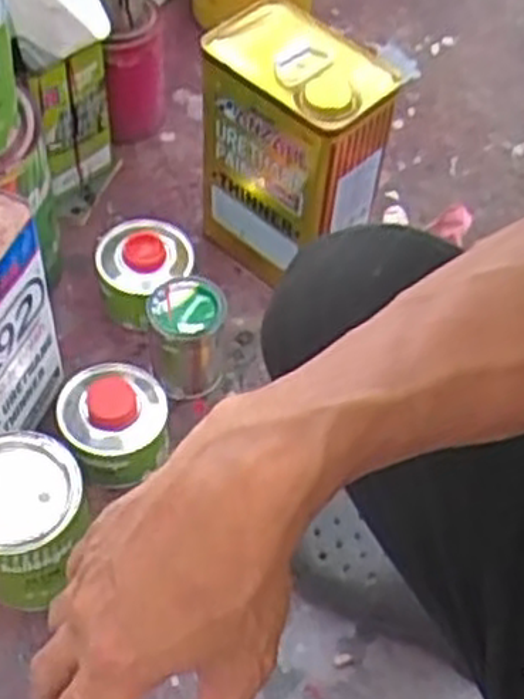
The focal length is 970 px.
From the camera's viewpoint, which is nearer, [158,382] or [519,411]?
[519,411]

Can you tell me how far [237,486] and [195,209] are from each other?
0.809 m

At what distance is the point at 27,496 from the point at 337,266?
40.4 cm

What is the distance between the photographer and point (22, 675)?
0.802m

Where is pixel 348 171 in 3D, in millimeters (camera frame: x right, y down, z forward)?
(80, -165, 932)

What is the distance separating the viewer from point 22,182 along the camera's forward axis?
2.986 ft

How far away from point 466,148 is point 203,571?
100.3 cm

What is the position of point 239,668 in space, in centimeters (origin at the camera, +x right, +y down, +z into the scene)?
(-0.9, 12.6, 37.7)

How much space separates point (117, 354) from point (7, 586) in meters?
0.289

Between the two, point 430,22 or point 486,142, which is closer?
point 486,142

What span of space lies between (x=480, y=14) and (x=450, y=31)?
6.3 cm

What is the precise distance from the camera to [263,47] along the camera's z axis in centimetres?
96.2

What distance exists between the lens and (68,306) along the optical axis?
105.6 centimetres

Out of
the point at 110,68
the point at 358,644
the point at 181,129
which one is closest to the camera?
the point at 358,644

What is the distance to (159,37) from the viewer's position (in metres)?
1.154

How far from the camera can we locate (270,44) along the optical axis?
0.965 metres

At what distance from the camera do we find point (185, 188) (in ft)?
3.763

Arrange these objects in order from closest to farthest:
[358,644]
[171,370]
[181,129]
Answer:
[358,644] < [171,370] < [181,129]

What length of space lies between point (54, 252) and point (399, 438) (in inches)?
28.23

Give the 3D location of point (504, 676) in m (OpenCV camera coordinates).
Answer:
(0.120, 0.161, 0.472)

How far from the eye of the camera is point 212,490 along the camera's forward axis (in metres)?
0.360

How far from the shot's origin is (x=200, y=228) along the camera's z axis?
115.2 centimetres

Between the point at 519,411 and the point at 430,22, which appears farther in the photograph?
the point at 430,22
